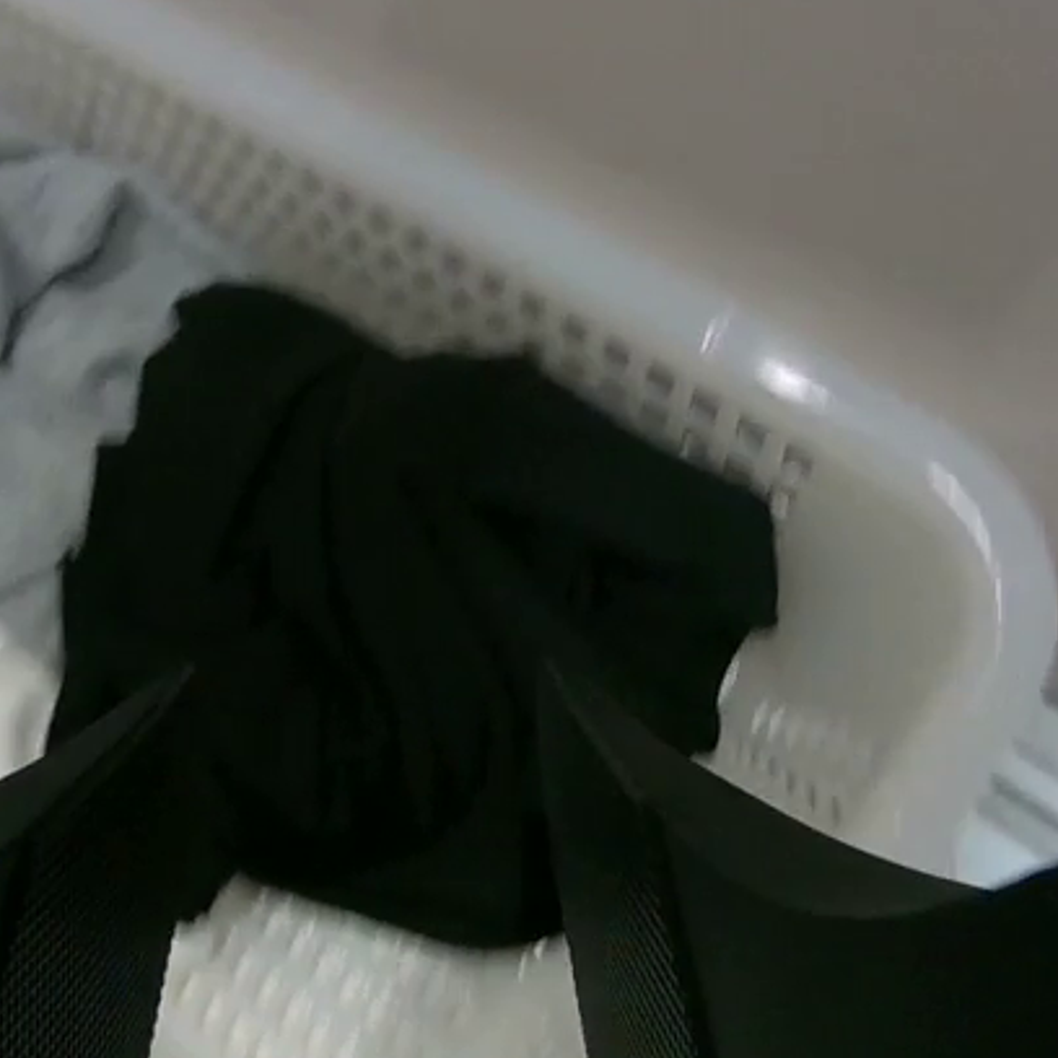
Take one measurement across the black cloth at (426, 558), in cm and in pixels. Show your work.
Actual span ≈ 14.5 cm
Endpoints: (271, 883), (522, 359)
Span in pixels = √((522 − 271)² + (883 − 359)²) = 581 px
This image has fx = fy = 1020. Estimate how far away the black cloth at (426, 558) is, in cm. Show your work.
Depth = focal length × actual span ÷ span in pixels = 1020 × 14.5 ÷ 581 = 25.5 cm
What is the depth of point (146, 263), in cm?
30.7
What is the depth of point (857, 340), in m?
0.26
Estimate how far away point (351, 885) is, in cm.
25.6
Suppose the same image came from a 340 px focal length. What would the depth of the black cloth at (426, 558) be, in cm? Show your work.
Depth = focal length × actual span ÷ span in pixels = 340 × 14.5 ÷ 581 = 8.5 cm
